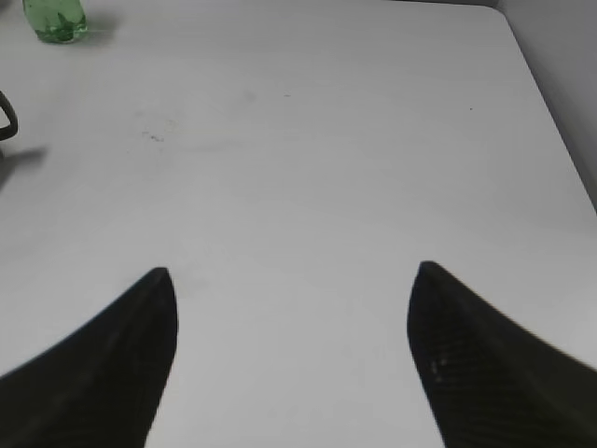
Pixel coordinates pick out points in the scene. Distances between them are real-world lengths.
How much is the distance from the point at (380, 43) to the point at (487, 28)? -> About 0.147 meters
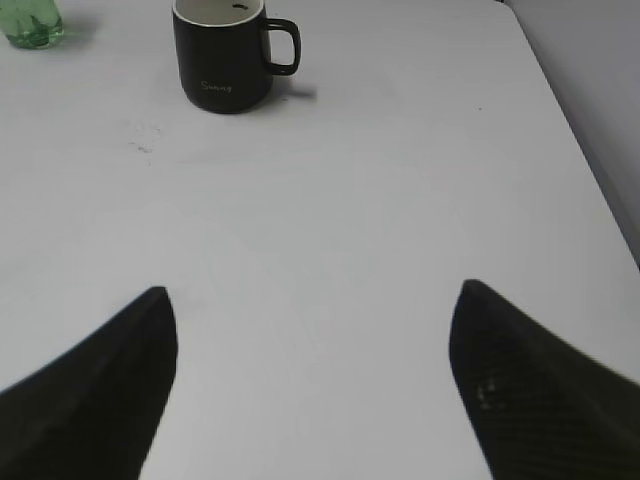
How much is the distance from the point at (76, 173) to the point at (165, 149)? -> About 0.075 meters
